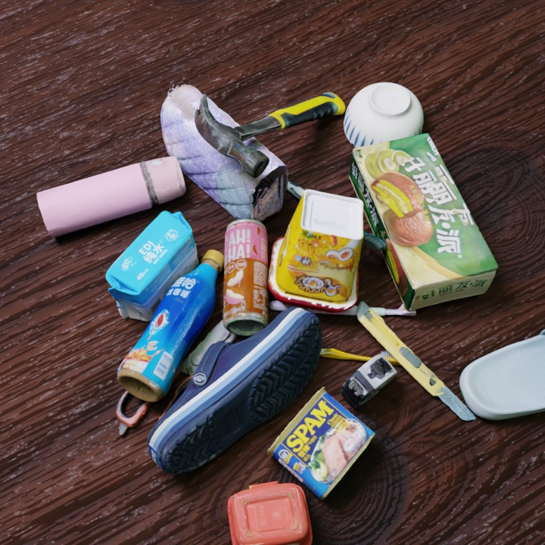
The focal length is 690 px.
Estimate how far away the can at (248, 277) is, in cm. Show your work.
Edge pixels: (246, 219), (245, 336)
True span across the view ≈ 15.2 cm
Span in pixels = sqrt((246 - 245)^2 + (336 - 219)^2) = 117 px
Distance from the camera = focal length * true span / span in pixels = 690 * 15.2 / 117 = 89.6 cm
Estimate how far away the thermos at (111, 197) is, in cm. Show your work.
Edge pixels: (41, 216), (183, 174)
True span across the view ≈ 20.7 cm
Span in pixels = sqrt((183 - 41)^2 + (216 - 174)^2) = 148 px
Distance from the camera = focal length * true span / span in pixels = 690 * 20.7 / 148 = 96.5 cm
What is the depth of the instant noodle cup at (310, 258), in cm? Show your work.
Edge pixels: (316, 190), (316, 309)
True span across the view ≈ 14.9 cm
Span in pixels = 309 - 190 = 119 px
Distance from the camera = focal length * true span / span in pixels = 690 * 14.9 / 119 = 86.4 cm
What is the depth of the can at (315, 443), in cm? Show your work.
Edge pixels: (349, 411), (293, 475)
True span across the view ≈ 10.0 cm
Span in pixels = sqrt((349 - 293)^2 + (475 - 411)^2) = 85 px
Distance from the camera = focal length * true span / span in pixels = 690 * 10.0 / 85 = 81.2 cm
